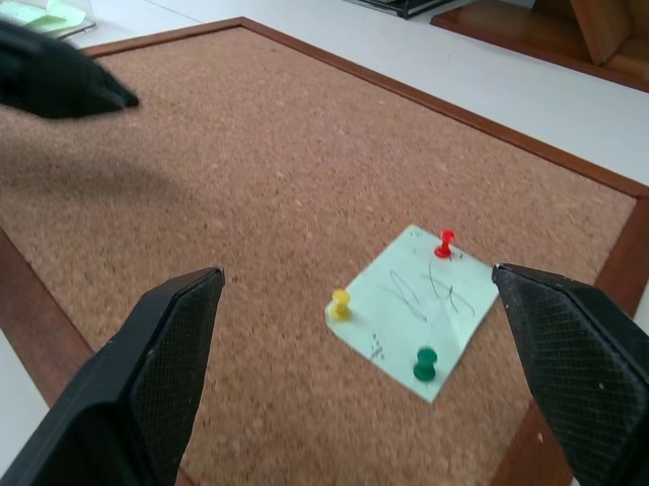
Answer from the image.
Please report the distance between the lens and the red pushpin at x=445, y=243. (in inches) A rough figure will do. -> roughly 7 in
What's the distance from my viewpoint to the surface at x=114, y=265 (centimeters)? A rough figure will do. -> roughly 16 cm
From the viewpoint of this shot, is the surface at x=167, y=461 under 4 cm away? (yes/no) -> no
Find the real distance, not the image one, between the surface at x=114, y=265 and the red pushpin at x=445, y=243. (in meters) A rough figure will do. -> roughly 0.14 m
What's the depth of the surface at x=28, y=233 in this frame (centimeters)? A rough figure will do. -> roughly 17 cm
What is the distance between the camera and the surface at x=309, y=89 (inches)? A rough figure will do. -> roughly 12 in
